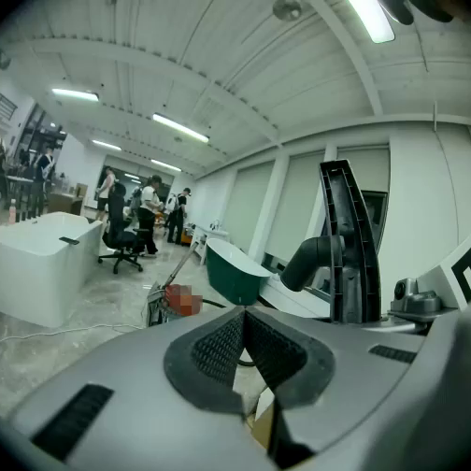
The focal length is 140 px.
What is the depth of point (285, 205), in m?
2.276
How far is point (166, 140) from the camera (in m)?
3.367
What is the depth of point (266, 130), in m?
2.053
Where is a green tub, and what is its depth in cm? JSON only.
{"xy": [234, 275], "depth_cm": 177.1}
